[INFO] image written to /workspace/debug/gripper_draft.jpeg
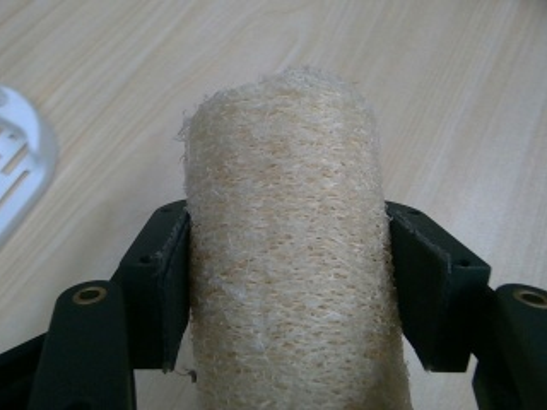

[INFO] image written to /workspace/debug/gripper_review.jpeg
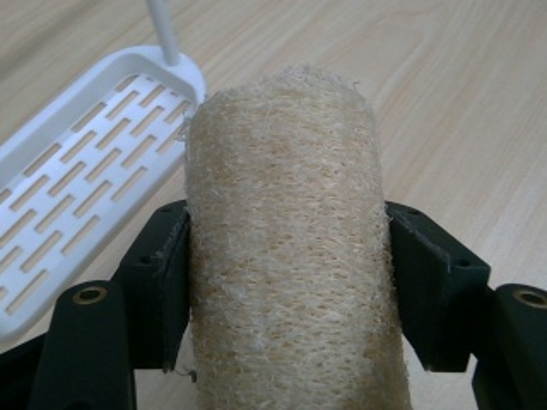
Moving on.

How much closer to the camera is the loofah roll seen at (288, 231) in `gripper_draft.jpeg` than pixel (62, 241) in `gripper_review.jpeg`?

0.100 meters.

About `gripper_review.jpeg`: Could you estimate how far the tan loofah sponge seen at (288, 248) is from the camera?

0.062 meters.

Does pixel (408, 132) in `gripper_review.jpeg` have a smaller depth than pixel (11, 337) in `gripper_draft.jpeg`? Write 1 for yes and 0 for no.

0

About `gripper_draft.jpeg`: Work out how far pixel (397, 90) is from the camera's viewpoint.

0.187 meters.

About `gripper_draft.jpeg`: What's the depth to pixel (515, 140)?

0.180 meters.

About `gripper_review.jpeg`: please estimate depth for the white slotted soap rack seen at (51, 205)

0.169 meters.

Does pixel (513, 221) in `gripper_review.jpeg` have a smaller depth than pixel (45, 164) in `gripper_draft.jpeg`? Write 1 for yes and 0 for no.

0

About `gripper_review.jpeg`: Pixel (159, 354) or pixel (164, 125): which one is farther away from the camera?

Pixel (164, 125).

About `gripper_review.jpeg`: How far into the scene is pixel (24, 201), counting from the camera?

0.169 meters.

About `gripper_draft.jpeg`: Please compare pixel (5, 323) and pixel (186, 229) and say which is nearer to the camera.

Pixel (186, 229).

